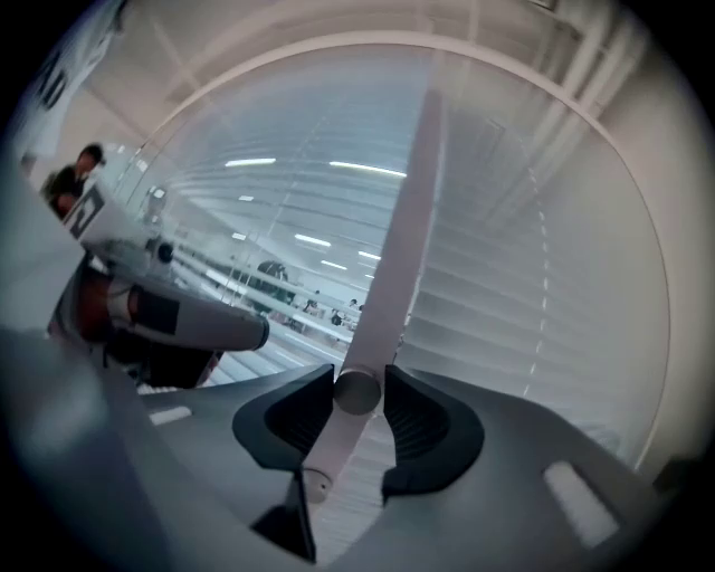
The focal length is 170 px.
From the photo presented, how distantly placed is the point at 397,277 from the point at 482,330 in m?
0.12

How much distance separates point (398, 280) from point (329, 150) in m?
0.26

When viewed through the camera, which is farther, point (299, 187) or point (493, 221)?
point (299, 187)

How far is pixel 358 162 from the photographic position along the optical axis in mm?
219

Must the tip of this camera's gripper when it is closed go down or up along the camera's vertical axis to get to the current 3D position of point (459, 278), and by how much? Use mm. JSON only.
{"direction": "up", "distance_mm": 57}

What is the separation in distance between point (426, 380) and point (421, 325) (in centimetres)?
8.7

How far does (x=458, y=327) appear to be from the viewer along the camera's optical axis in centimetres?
14.9

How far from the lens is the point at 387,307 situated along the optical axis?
10.9 cm

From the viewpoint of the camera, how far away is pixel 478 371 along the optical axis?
0.444 feet

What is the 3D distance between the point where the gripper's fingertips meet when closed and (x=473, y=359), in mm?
126

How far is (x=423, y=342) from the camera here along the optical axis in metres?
0.15

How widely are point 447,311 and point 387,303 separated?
83 mm

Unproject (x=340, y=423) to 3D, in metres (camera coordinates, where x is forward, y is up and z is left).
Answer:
(0.096, -0.098, 0.013)

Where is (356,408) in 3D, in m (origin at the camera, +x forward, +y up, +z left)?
(0.093, -0.080, 0.001)

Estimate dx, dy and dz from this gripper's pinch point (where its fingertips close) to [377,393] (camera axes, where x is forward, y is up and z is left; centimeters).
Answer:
(-1.3, -1.6, -1.8)

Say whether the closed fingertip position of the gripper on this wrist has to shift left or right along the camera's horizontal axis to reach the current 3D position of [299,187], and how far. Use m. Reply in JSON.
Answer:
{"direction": "left", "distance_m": 0.082}

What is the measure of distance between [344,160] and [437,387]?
0.946ft

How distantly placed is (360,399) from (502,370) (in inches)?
6.00

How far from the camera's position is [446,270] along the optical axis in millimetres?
162

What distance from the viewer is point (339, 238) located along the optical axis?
200 mm

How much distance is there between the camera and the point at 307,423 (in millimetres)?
70

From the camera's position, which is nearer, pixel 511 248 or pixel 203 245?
pixel 511 248

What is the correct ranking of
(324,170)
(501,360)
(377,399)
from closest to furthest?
(377,399), (501,360), (324,170)

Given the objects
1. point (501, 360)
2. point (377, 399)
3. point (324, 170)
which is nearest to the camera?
point (377, 399)

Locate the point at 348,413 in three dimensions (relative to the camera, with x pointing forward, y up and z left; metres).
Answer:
(0.096, -0.088, 0.007)

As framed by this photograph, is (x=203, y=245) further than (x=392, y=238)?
Yes

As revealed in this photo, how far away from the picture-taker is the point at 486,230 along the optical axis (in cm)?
16.4
